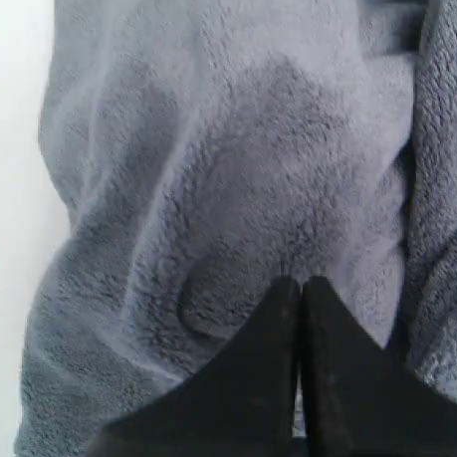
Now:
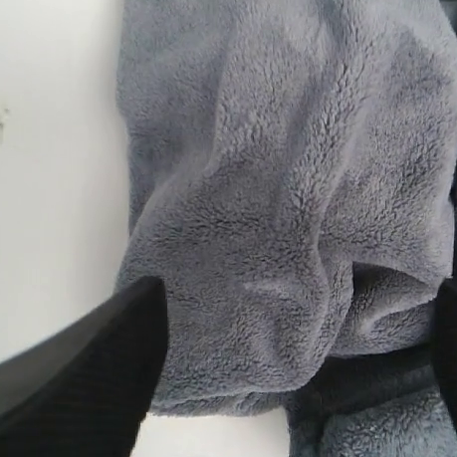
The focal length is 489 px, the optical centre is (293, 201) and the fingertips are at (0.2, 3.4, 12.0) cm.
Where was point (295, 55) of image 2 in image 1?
[158, 98]
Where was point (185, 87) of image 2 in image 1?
[74, 134]
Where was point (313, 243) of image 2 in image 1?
[167, 328]
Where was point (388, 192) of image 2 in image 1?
[266, 264]
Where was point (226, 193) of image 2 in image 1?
[85, 262]
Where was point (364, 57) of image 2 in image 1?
[220, 100]
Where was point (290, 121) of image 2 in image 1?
[151, 178]
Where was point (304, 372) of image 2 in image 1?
out of view
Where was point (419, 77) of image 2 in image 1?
[303, 119]
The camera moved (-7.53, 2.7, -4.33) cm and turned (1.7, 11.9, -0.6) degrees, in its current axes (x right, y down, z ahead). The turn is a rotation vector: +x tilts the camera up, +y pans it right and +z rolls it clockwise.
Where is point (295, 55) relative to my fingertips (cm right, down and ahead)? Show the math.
Match in image 1: (158, 98)
Lens distortion: small
Corrected for the turn = (158, 98) rotated by (-1.7, -11.9, 0.6) degrees = (43, 103)
Disparity in x = 43 - 295 = -252 px
Pixels from centre = 43 - 293 = -250 px
Depth = (focal length * move right - pixels from centre * move ahead) / disparity = (489 * (-7.53) - (-250) * (-4.33)) / (-252) = (-3682.17 - 1082.5) / (-252) = -4764.67 / (-252) = 18.9 cm
Right of the camera = (x - centre x) * depth / focal length = (295 - 293) * 18.9 / 489 = 0.1 cm
Down from the camera = (y - centre y) * depth / focal length = (55 - 201) * 18.9 / 489 = -5.6 cm
Offset = (right, down, depth) - fingertips = (0.1, -5.6, 18.9) - (0.2, 3.4, 12.0) = (-0.1, -9.0, 6.9) cm
Would the fingertips close on that exact spot? no
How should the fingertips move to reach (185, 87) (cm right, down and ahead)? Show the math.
Match in image 1: (74, 134)
Lens distortion: small
Corrected for the turn = (74, 134) rotated by (-1.7, -11.9, 0.6) degrees = (-61, 138)
Disparity in x = -61 - 185 = -246 px
Pixels from centre = -61 - 293 = -354 px
Depth = (focal length * move right - pixels from centre * move ahead) / disparity = (489 * (-7.53) - (-354) * (-4.33)) / (-246) = (-3682.17 - 1532.82) / (-246) = -5214.99 / (-246) = 21.2 cm
Right of the camera = (x - centre x) * depth / focal length = (185 - 293) * 21.2 / 489 = -4.7 cm
Down from the camera = (y - centre y) * depth / focal length = (87 - 201) * 21.2 / 489 = -4.9 cm
Offset = (right, down, depth) - fingertips = (-4.7, -4.9, 21.2) - (0.2, 3.4, 12.0) = (-4.9, -8.3, 9.2) cm
Would the fingertips close on that exact spot? no
